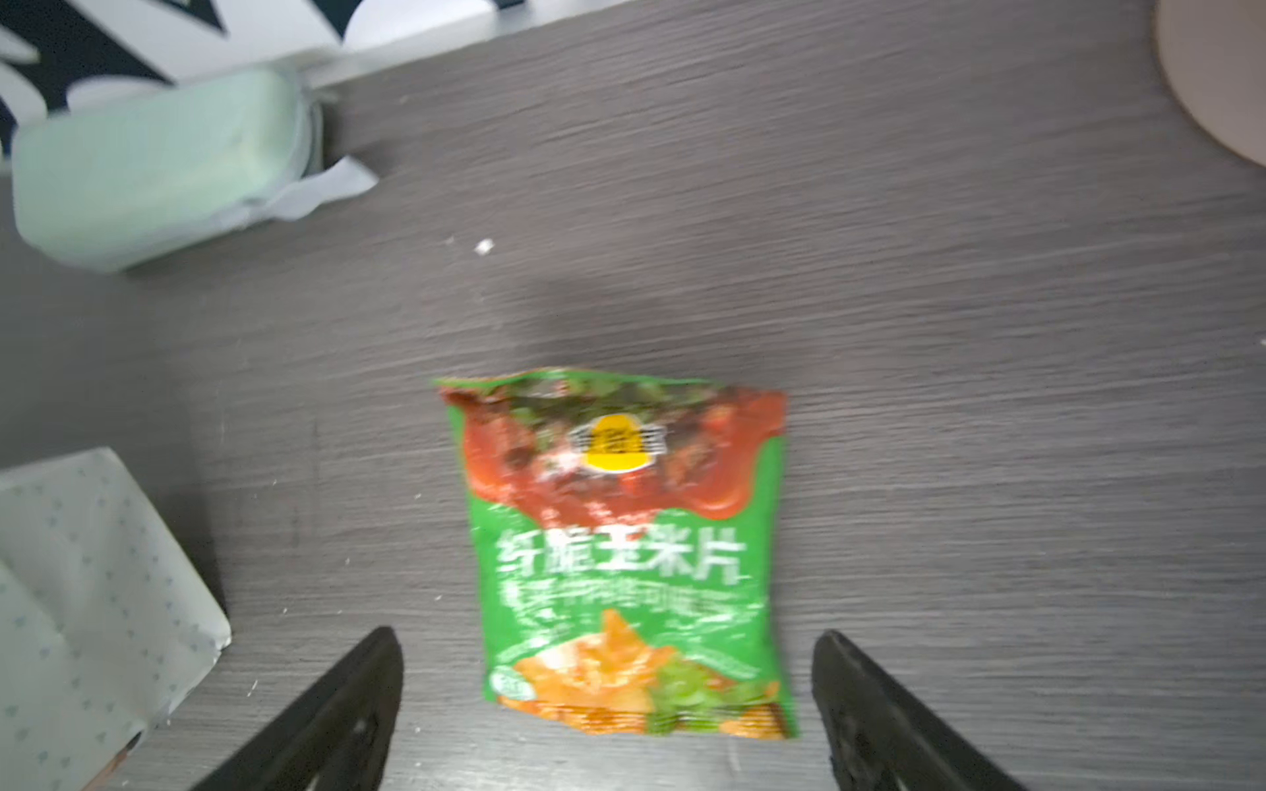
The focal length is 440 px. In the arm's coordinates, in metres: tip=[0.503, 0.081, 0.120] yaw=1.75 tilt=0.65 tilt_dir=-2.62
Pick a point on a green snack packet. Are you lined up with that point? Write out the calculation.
Green snack packet: at (624, 548)
Going straight down, the gripper lands at: (647, 574)
Gap right in the picture: about -0.007 m
Gap up in the picture: about 0.009 m
Picture right, in the arm's axes = (cos(yaw), sin(yaw)) = (cos(1.75), sin(1.75)) = (-0.178, 0.984)
Picture up, in the arm's axes = (-sin(yaw), cos(yaw)) = (-0.984, -0.178)
Move = gap right * picture right + gap up * picture up = -0.007 * (-0.178, 0.984) + 0.009 * (-0.984, -0.178) = (-0.008, -0.008) m
New position = tip + move = (0.503, 0.081) + (-0.008, -0.008) = (0.495, 0.073) m
Length of the move = sqrt((-0.008)^2 + (-0.008)^2) = 0.011 m
Lined up (within 0.02 m)? 0.011 < 0.02, so yes
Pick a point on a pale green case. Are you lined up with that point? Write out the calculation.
Pale green case: at (150, 163)
Going straight down, the gripper lands at: (647, 574)
Gap right in the picture: about -0.251 m
Gap up in the picture: about 0.181 m
Picture right, in the arm's axes = (cos(yaw), sin(yaw)) = (cos(1.75), sin(1.75)) = (-0.178, 0.984)
Picture up, in the arm's axes = (-sin(yaw), cos(yaw)) = (-0.984, -0.178)
Move = gap right * picture right + gap up * picture up = -0.251 * (-0.178, 0.984) + 0.181 * (-0.984, -0.178) = (-0.133, -0.279) m
New position = tip + move = (0.503, 0.081) + (-0.133, -0.279) = (0.370, -0.198) m
Length of the move = sqrt((-0.133)^2 + (-0.279)^2) = 0.309 m
Lined up (within 0.02 m)? 0.309 >= 0.02, so no
